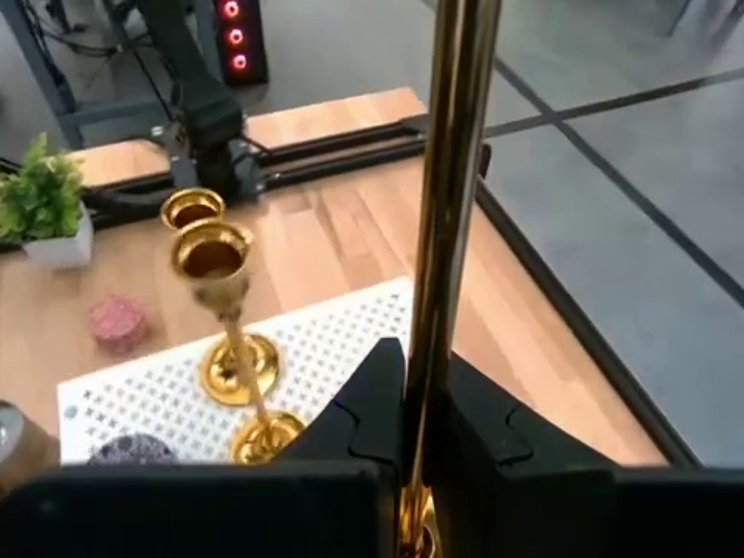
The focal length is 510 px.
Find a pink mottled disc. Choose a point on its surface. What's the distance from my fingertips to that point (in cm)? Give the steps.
Where the fingertips would meet: at (416, 363), depth ≈ 10.9 cm
Pink mottled disc: at (118, 324), depth ≈ 61.0 cm
Forward = object depth − fingertip depth = 61.0 − 10.9 = 50.1 cm
Right of the fingertips ≈ -31.3 cm
Down from the fingertips ≈ 3.9 cm
Distance = √(forward² + right² + down²) = √(50.1² + (-31.3)² + 3.9²) = 59.2 cm
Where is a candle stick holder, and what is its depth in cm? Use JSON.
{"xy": [211, 245], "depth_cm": 20.4}
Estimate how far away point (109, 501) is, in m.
0.03
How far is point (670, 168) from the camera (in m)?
2.20
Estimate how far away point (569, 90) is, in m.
2.54
